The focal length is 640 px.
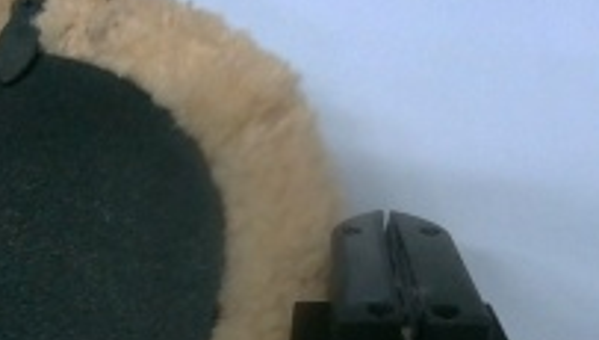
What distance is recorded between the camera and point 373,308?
81 millimetres

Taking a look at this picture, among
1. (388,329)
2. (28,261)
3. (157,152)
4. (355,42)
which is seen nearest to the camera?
(388,329)

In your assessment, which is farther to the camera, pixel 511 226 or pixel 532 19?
pixel 532 19

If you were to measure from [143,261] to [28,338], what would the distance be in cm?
2.4

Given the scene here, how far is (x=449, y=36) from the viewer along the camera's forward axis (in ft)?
0.545

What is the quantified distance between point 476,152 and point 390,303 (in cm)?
7.4

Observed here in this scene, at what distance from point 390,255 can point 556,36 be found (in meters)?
0.100

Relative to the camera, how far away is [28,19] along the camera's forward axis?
162 mm

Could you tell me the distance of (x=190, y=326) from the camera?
0.360 feet

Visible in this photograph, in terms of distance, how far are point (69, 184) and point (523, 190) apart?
3.89 inches

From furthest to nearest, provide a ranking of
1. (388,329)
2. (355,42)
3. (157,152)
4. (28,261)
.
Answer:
1. (355,42)
2. (157,152)
3. (28,261)
4. (388,329)

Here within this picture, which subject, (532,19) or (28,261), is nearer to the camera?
(28,261)

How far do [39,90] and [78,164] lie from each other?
1.06 inches

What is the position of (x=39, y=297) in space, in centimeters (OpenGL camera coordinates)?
(-4.8, -2.3, -11.7)

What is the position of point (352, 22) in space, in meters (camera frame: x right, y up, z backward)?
(0.014, 0.037, -0.169)

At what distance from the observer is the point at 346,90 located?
157 millimetres

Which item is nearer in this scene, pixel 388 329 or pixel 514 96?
pixel 388 329

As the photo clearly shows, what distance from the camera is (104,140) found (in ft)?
0.480

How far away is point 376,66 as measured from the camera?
0.529 ft

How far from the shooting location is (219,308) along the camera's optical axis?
11.2 centimetres

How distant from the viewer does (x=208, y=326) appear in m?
0.109

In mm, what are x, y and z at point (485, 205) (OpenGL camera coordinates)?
(41, -8, -139)
